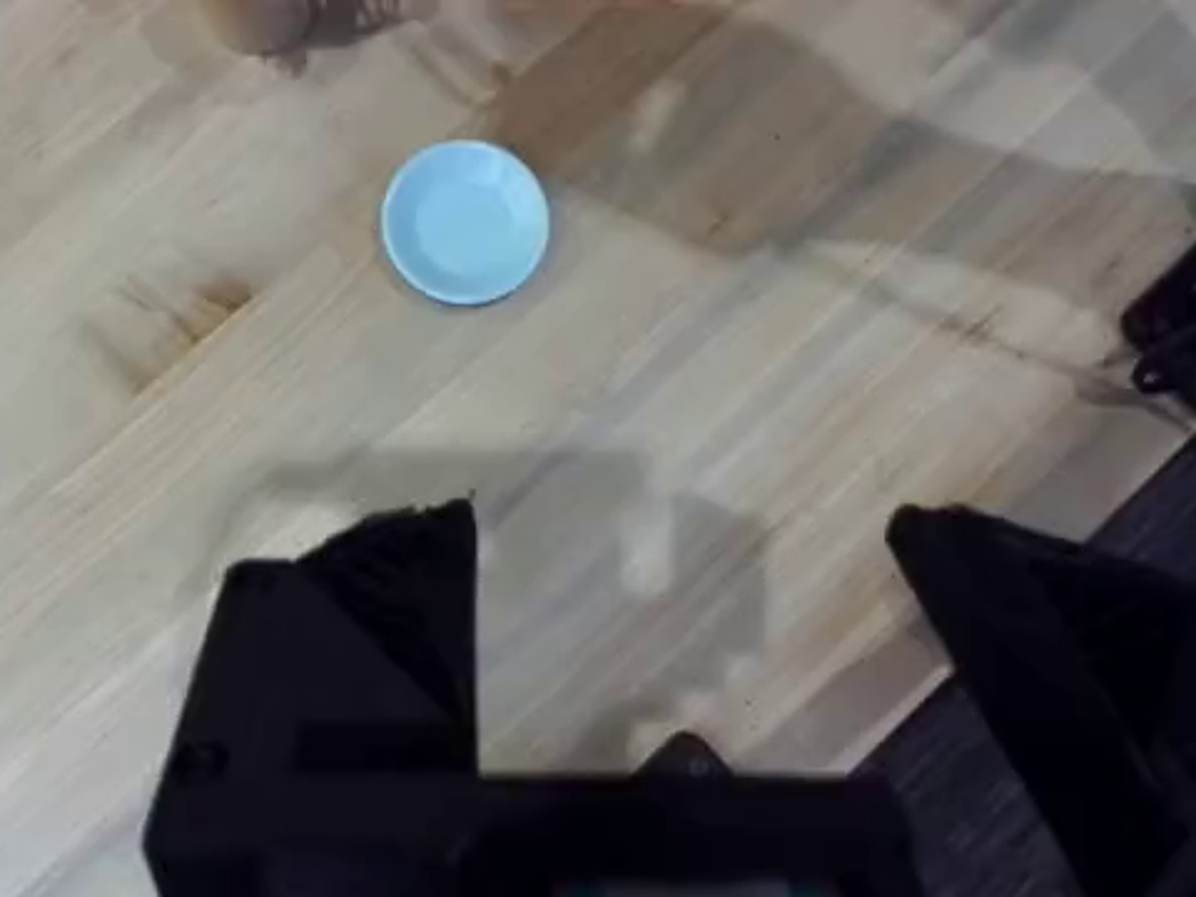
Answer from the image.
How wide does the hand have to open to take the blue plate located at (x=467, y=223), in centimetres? Just about 7.8 centimetres.
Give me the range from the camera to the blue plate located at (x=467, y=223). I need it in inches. 17.1 inches from the camera.
